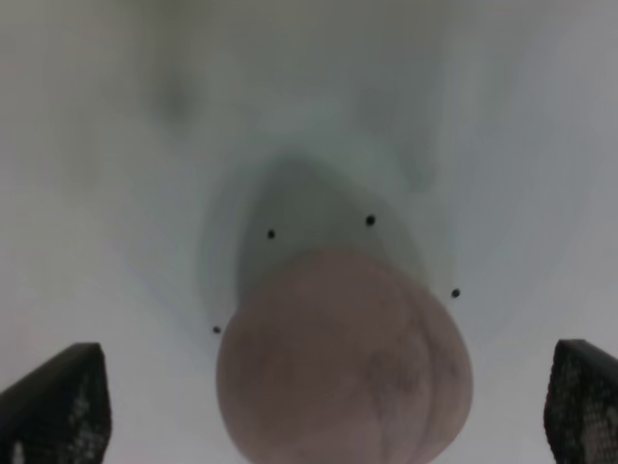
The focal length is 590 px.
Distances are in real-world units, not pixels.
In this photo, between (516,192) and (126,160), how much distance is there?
0.351ft

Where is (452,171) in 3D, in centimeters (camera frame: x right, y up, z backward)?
(3.9, 1.7, -16.2)

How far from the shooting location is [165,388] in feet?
0.581

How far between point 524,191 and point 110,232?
0.116m

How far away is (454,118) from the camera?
15.8 centimetres

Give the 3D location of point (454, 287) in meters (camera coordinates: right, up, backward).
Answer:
(0.041, -0.016, -0.170)

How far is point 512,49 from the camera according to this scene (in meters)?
0.155

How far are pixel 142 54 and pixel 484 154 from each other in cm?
9.4

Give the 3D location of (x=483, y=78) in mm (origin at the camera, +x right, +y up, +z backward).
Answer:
(45, 41, -156)

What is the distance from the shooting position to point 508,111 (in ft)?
0.519

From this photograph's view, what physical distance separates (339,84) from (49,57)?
75 mm

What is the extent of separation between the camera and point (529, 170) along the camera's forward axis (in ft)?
0.532

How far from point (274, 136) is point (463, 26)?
57 millimetres

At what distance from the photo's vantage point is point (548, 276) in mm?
170

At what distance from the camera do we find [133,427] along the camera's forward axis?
180 millimetres

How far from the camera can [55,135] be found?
0.158 metres

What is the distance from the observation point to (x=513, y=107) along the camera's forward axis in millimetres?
158

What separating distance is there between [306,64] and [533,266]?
0.085 m
